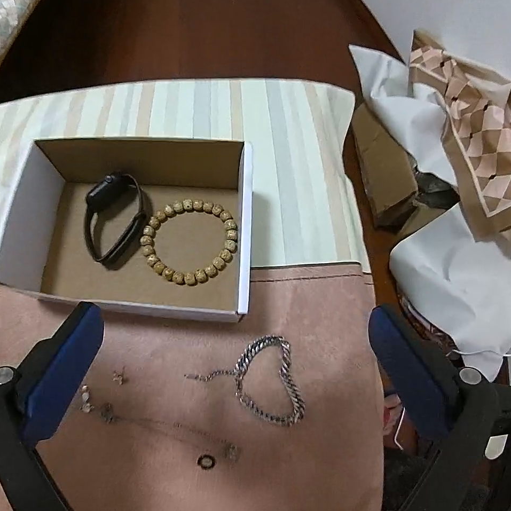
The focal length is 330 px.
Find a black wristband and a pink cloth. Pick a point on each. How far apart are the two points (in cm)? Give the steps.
Black wristband: at (114, 185), depth ~ 25.8 cm
Pink cloth: at (135, 484), depth ~ 18.7 cm
Offset across the image ~ 24.1 cm
Depth offset = 25.8 - 18.7 = 7.1 cm
Total distance = sqrt(offset across the image**2 + depth offset**2) = sqrt(24.1**2 + 7.1**2) = 25.1 cm
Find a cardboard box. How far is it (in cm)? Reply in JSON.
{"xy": [40, 258], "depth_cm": 24.6}
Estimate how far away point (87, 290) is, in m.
0.250
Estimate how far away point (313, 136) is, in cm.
31.8
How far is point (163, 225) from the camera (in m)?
0.274
